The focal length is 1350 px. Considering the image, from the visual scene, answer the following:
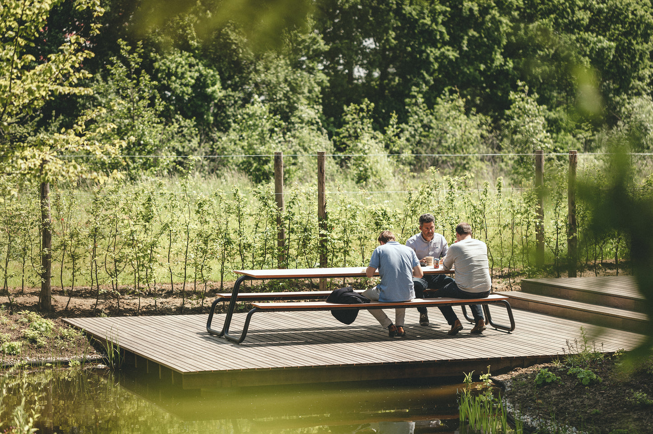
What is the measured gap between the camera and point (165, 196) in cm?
1733

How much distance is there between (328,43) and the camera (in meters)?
4.34

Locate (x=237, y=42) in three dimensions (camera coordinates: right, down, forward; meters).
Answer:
(-0.15, -0.30, 2.33)

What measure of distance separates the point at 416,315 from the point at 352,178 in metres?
19.5

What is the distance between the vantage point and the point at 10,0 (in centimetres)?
1357

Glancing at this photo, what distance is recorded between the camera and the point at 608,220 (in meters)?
2.51

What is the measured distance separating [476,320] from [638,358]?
37.3ft

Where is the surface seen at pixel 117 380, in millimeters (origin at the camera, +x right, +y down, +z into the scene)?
(-2019, 1582, 13070)

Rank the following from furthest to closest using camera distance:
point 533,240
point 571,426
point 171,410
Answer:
point 171,410 → point 571,426 → point 533,240

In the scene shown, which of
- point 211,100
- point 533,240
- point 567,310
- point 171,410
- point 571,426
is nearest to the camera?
point 533,240

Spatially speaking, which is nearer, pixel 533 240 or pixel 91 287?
pixel 533 240

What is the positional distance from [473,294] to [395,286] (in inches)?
37.3

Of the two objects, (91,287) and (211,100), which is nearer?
(91,287)

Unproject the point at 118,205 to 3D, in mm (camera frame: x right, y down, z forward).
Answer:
(-2626, -148, 17031)

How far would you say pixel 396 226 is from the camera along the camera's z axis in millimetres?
19422

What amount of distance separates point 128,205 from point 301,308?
15.0 feet

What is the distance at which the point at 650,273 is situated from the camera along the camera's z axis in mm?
2729

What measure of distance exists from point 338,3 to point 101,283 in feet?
51.6

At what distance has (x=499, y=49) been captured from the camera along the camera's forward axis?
3.45m

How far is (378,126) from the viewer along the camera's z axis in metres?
52.7

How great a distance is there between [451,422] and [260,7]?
8.60m

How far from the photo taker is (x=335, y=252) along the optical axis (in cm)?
1861

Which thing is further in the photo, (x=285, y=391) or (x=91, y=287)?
(x=91, y=287)
